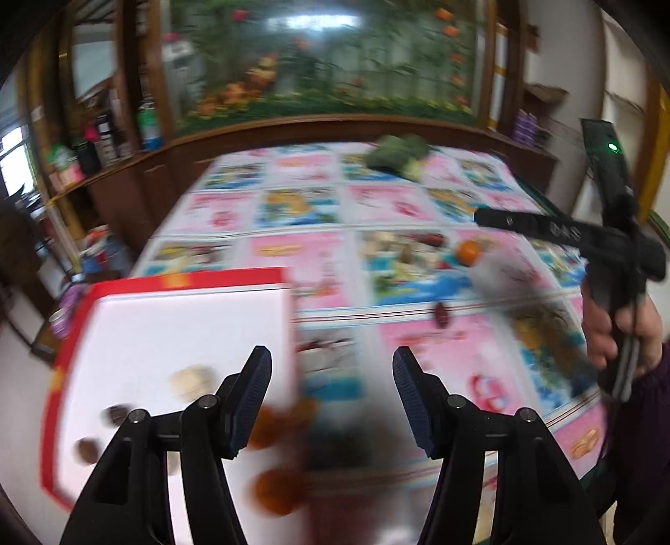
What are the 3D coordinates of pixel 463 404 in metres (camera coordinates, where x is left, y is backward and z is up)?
(-0.043, -0.071, -0.040)

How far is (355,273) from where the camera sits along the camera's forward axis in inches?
11.36

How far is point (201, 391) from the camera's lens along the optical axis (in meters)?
0.17

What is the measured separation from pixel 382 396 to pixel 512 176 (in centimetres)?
68.3

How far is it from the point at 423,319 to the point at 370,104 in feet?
4.28

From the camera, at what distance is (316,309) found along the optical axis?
255mm

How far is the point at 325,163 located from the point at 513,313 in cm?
46.1

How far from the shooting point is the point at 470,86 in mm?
999

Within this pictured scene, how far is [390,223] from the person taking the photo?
1.178 ft

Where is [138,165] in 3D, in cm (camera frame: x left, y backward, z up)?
(103.4, -98.3, 62.7)

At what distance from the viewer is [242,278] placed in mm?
253

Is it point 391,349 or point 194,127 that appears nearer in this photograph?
point 391,349

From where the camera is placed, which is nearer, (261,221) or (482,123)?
(261,221)

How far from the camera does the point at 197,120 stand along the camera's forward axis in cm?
104.7

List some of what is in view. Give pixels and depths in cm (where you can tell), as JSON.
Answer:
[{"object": "wooden cabinet", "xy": [377, 126], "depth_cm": 113.2}, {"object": "dark red fruit", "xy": [117, 413]}, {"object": "green vegetable", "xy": [398, 157], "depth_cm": 45.2}, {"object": "red-edged white tray", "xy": [189, 277], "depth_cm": 24.3}, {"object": "dark date", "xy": [442, 315], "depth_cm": 24.6}, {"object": "brown ball", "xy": [86, 451]}]

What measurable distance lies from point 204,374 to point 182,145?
1408 millimetres

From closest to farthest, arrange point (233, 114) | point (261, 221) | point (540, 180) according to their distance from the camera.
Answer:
point (261, 221) < point (233, 114) < point (540, 180)

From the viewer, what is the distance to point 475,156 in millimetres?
558
